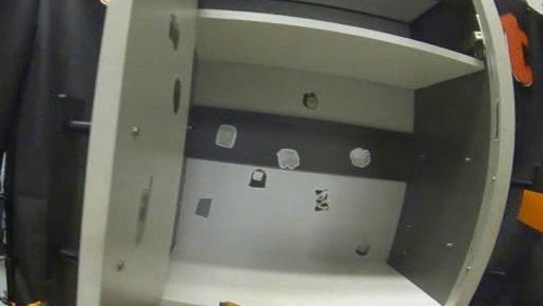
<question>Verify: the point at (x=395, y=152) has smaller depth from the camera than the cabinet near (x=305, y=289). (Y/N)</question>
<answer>N</answer>
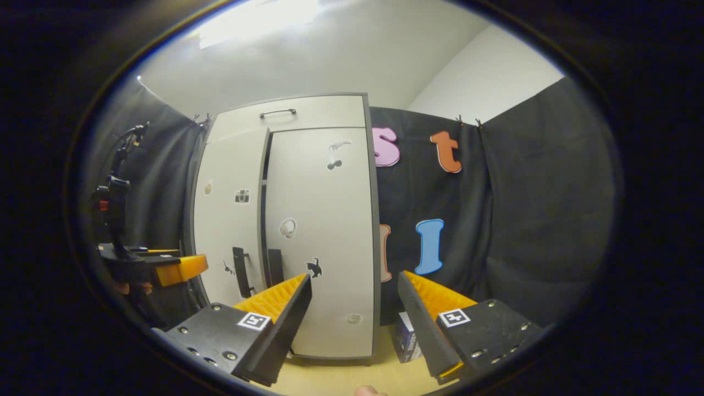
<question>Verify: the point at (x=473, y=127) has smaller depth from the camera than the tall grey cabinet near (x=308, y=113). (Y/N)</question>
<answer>N</answer>
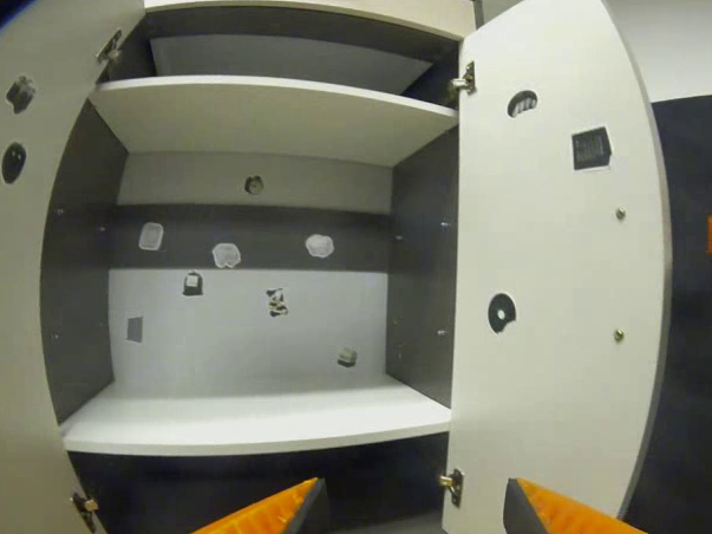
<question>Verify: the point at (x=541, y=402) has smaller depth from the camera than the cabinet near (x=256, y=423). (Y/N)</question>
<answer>Y</answer>
